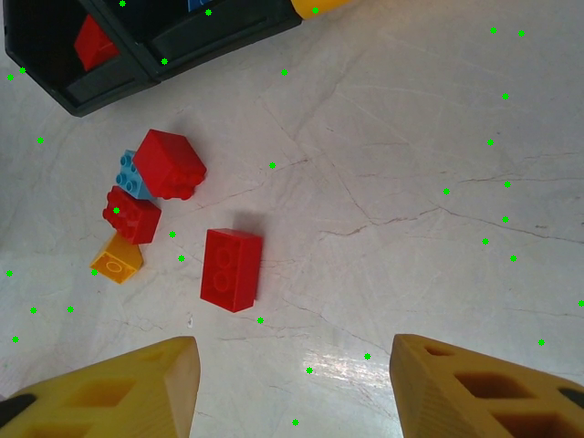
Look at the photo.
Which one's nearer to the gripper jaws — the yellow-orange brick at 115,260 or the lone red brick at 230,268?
The lone red brick.
